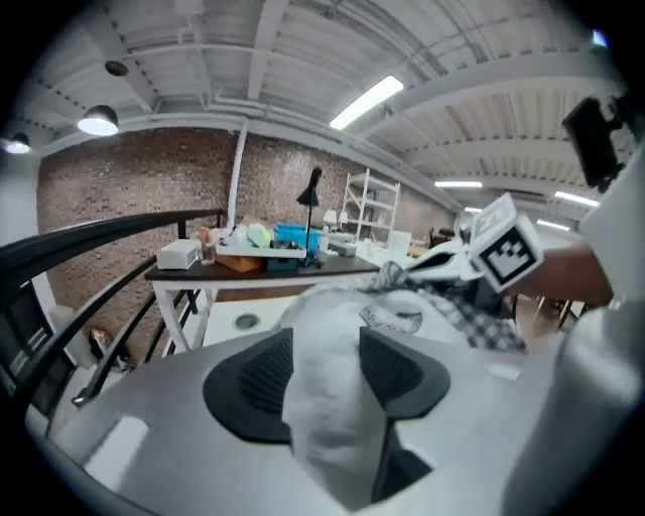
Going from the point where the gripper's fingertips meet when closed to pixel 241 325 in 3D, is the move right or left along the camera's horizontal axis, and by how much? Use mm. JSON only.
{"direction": "left", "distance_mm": 203}

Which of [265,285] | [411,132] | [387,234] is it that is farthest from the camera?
[387,234]

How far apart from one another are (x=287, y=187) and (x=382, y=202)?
2359mm

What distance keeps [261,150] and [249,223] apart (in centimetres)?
215.2

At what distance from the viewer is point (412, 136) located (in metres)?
2.376

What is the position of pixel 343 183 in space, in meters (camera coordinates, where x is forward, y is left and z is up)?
(3.060, -0.338, 1.506)

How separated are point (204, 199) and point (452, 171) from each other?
5.834 meters

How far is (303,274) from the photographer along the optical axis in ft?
2.284

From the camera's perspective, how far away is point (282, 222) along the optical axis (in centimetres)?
272.6

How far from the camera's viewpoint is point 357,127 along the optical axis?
229.5cm

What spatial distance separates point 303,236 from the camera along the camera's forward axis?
3.300ft

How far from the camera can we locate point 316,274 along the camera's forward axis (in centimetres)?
73.1

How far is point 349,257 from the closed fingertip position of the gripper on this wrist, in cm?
98.1

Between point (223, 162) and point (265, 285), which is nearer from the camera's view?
point (265, 285)

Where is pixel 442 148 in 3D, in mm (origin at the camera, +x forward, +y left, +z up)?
(2295, -2370, 2178)

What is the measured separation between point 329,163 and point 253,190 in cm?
156.8

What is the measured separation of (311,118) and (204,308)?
292.6 centimetres

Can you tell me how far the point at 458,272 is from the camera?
6.09 inches

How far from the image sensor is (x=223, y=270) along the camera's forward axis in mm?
584

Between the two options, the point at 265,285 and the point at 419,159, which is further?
the point at 419,159

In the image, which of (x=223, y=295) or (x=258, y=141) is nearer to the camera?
(x=223, y=295)

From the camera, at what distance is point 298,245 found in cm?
76.8

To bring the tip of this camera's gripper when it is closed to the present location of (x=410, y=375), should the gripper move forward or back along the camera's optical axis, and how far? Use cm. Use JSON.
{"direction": "back", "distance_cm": 5.7}

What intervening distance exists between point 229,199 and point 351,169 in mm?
2498

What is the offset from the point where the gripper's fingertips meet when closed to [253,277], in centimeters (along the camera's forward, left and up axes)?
(48.6, 31.6, -4.3)

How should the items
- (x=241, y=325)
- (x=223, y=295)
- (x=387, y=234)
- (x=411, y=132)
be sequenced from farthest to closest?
(x=387, y=234) → (x=411, y=132) → (x=223, y=295) → (x=241, y=325)

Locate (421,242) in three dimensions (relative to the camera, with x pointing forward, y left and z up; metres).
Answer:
(4.011, -2.743, 0.355)
